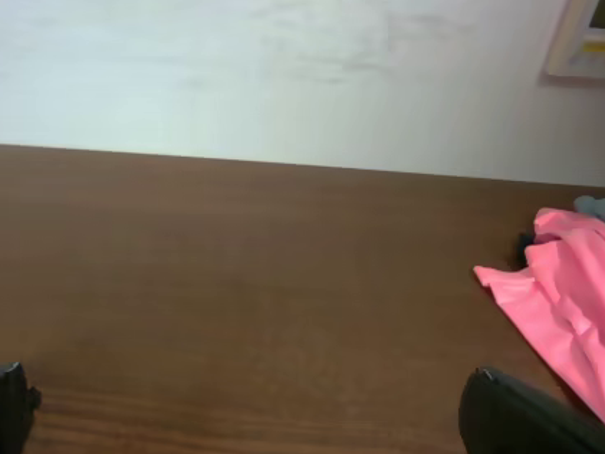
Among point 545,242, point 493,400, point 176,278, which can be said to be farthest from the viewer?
point 545,242

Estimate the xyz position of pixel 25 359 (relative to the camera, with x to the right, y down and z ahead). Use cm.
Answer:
(-18.6, 9.0, 29.3)

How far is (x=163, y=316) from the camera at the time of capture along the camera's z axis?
349mm

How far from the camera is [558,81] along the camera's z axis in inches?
23.56

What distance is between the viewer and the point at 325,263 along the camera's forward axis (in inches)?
17.22

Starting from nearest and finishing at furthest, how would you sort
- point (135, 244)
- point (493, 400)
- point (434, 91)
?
point (493, 400)
point (135, 244)
point (434, 91)

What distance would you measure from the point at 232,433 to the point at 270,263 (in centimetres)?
17.7

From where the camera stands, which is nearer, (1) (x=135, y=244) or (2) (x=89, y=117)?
(1) (x=135, y=244)

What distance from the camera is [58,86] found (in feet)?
1.798

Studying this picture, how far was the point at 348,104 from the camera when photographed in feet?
1.948

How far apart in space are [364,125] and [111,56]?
0.327m

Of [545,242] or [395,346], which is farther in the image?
[545,242]

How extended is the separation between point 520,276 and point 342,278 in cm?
16.2

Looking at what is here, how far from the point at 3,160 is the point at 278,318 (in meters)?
0.431

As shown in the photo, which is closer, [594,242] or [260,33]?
[594,242]

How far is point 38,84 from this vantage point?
1.786 feet

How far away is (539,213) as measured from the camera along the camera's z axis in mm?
565

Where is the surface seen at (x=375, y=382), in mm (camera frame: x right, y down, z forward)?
(48, 105, 324)

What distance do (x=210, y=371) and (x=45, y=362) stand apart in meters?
0.111

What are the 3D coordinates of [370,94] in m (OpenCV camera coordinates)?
(0.082, -0.165, 0.589)

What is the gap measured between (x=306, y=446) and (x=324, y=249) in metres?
0.214

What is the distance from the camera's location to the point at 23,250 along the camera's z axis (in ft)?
1.293

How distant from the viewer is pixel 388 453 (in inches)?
10.98
